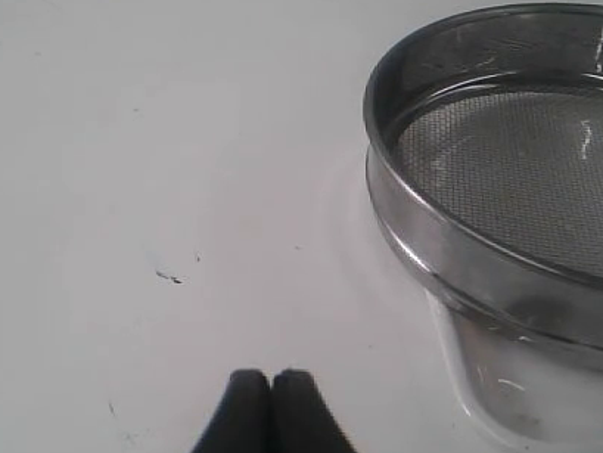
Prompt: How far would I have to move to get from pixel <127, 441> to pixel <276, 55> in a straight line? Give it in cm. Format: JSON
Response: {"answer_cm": 28.6}

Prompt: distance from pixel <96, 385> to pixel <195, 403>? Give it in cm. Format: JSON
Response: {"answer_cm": 4.0}

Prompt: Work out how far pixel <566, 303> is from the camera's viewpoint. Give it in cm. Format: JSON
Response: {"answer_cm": 25.1}

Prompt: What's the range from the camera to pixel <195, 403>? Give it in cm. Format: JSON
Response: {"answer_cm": 27.2}

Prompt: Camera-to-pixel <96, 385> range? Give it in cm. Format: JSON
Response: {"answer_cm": 27.8}

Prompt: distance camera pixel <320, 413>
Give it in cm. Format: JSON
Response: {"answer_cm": 9.9}

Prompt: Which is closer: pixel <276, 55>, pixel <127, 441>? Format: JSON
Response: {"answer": "pixel <127, 441>"}

